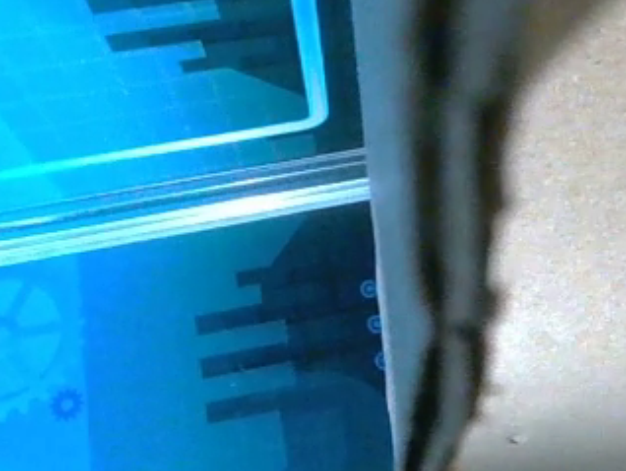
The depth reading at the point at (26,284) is 79.0 centimeters.
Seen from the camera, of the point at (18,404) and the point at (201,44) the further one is the point at (18,404).
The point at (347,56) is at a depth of 64.2 centimeters.
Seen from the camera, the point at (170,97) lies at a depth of 66.3 centimeters.
